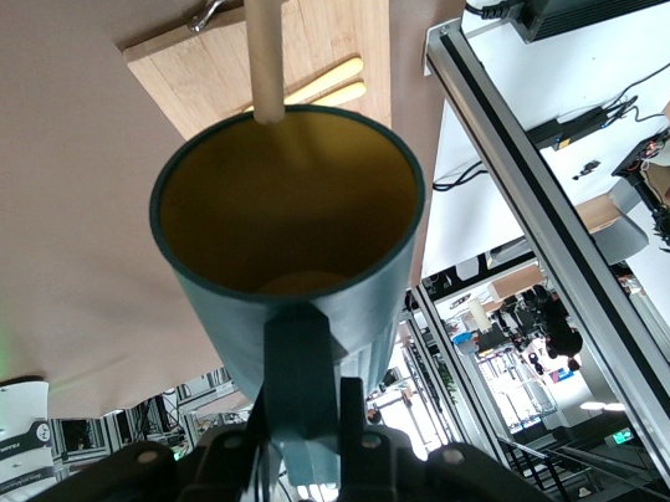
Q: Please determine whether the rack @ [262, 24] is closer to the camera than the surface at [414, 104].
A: yes
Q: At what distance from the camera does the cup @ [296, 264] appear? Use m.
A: 0.219 m
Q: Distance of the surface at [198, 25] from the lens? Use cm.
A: 39.5 cm
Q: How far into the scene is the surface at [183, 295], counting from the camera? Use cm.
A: 95.6 cm
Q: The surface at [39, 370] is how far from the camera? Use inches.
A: 40.4 in
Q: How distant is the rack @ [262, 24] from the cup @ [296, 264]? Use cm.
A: 11.2 cm
